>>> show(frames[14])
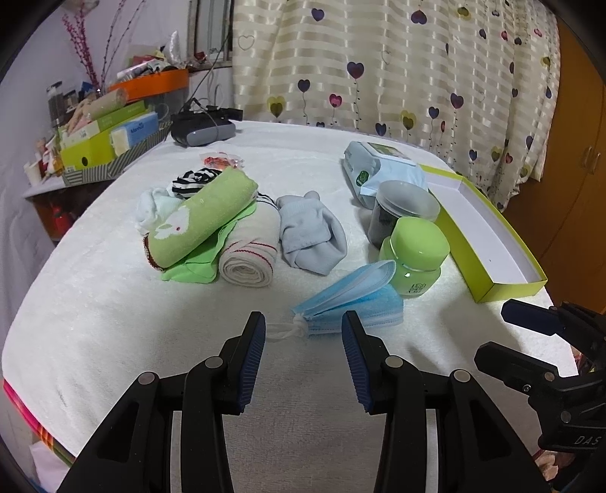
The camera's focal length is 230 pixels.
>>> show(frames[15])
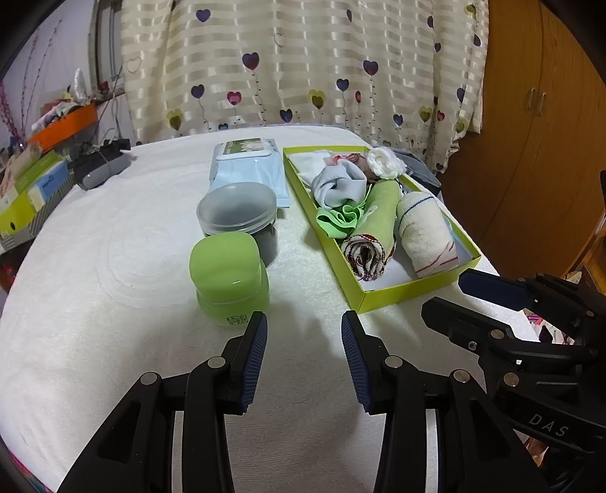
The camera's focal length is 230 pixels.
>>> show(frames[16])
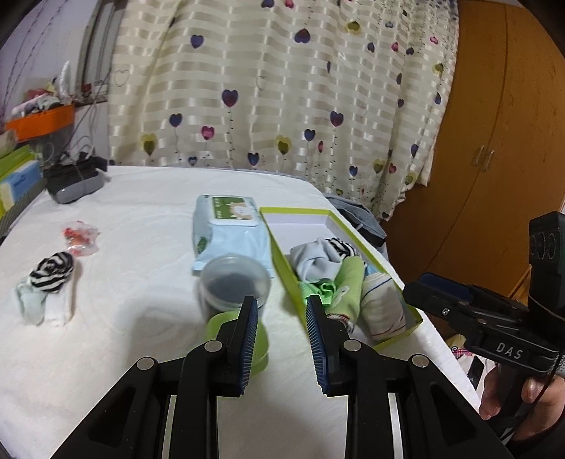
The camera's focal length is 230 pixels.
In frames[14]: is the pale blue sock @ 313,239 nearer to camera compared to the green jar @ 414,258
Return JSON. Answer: {"answer": false}
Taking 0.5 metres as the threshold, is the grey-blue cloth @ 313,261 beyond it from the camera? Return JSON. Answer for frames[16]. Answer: {"answer": false}
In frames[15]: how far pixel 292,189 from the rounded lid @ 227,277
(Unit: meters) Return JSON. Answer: {"answer_m": 0.210}
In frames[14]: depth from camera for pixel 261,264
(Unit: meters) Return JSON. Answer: {"answer_m": 0.171}
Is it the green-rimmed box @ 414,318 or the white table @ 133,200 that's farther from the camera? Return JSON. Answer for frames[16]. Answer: {"answer": "white table"}
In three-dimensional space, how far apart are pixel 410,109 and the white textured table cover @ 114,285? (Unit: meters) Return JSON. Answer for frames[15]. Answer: {"answer_m": 1.035}
